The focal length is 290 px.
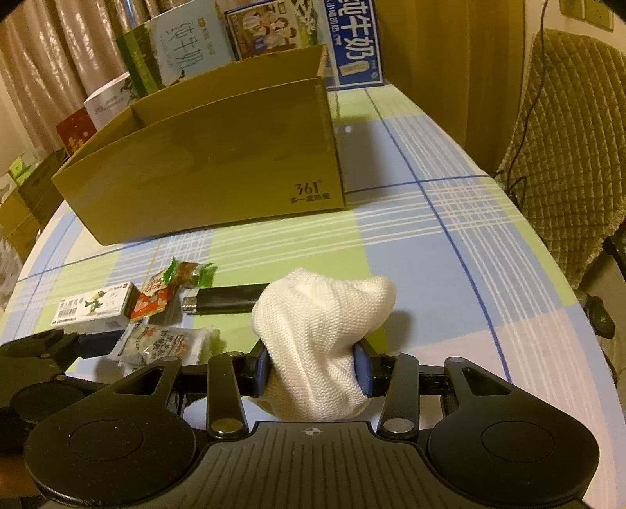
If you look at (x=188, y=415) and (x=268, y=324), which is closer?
(x=268, y=324)

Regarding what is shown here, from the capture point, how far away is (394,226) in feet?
0.832

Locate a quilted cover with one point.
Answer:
(567,137)

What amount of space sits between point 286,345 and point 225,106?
183mm

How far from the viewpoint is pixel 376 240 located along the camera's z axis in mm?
247

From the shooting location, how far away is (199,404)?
6.75 inches

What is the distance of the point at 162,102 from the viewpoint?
1.205ft

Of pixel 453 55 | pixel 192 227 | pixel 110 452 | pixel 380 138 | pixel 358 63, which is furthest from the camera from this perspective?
pixel 453 55

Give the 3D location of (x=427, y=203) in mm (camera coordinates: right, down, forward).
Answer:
(113, -66, 265)

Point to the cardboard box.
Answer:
(219, 157)

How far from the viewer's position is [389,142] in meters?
0.348

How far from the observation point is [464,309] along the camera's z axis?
7.46 inches

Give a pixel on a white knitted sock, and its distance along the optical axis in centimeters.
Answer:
(324, 333), 11.8 centimeters

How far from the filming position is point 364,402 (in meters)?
0.117

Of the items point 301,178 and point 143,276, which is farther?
point 143,276

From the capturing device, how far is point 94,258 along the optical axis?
1.073 ft

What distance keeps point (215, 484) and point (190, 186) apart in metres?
0.268

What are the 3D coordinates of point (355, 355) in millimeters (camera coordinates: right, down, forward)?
(19, 36, 122)

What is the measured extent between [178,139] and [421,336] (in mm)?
246

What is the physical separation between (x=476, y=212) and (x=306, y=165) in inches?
6.55
